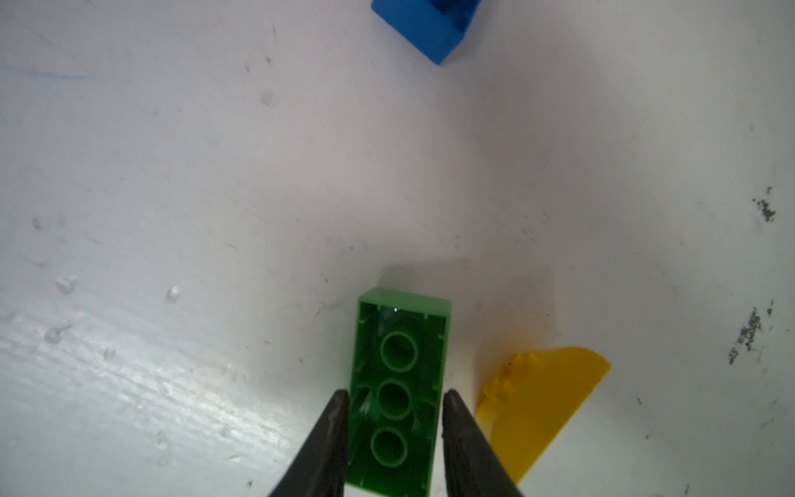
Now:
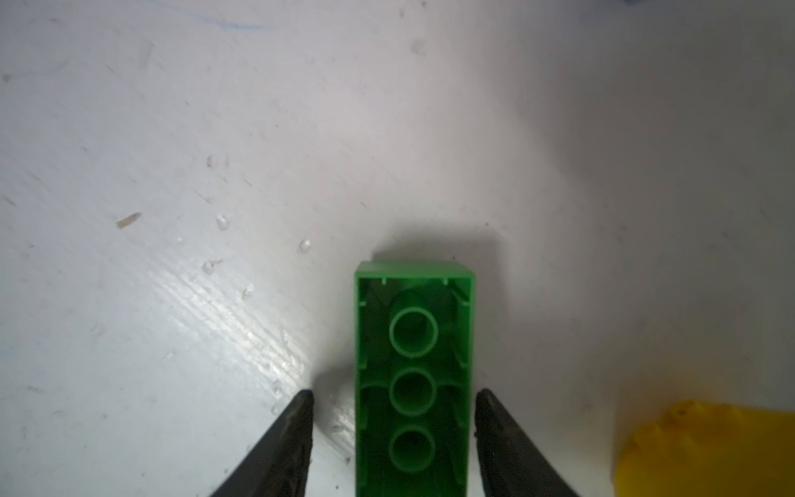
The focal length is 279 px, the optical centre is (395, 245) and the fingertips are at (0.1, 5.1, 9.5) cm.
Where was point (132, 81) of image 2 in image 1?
out of view
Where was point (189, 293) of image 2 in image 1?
[30, 368]
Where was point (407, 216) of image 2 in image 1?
[279, 251]
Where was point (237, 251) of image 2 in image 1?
[89, 312]
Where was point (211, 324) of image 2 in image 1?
[66, 395]
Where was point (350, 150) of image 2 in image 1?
[211, 197]
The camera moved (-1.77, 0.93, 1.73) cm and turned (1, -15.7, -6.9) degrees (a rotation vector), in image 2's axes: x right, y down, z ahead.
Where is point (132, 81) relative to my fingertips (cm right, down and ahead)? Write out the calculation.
Match in image 1: out of view, so can't triangulate
Depth ≈ 8.5 cm
Right of the camera ≈ -8.0 cm
Down from the camera ≈ -4.6 cm
From the fingertips = (right, down, depth) - fingertips = (-8.0, -4.6, 8.5) - (0.1, 5.1, 9.5) = (-8.1, -9.7, -1.0) cm
Between the fingers? no
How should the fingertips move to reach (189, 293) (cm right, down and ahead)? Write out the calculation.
Match in image 1: (30, 368)
Lens distortion: small, but non-square pixels can throw off triangulation
Depth ≈ 9.2 cm
Right of the camera = (x - centre x) · depth / focal length = (189 - 395) · 9.2 / 279 = -6.8 cm
Down from the camera = (y - centre y) · depth / focal length = (293 - 245) · 9.2 / 279 = 1.6 cm
From the fingertips = (right, down, depth) - fingertips = (-6.8, 1.6, 9.2) - (0.1, 5.1, 9.5) = (-6.9, -3.5, -0.3) cm
Between the fingers? no
